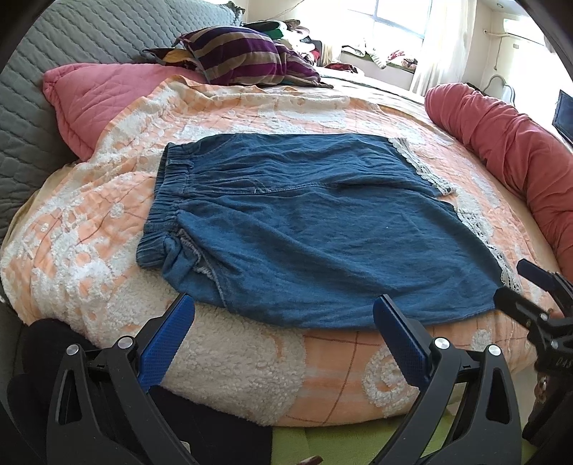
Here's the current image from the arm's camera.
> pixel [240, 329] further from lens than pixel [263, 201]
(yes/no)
No.
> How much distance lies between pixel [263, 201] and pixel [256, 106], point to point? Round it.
39 centimeters.
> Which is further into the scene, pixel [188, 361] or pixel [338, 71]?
Pixel [338, 71].
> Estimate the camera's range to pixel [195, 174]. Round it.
28 centimeters.
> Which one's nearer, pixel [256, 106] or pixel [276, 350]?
Pixel [276, 350].
